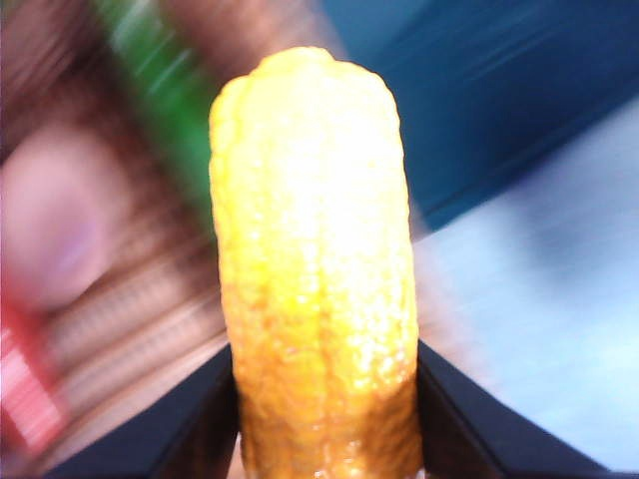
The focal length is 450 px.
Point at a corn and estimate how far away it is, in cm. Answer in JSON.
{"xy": [310, 180], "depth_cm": 8.9}
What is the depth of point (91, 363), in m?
0.201
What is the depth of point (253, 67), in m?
0.199
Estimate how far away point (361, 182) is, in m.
0.092
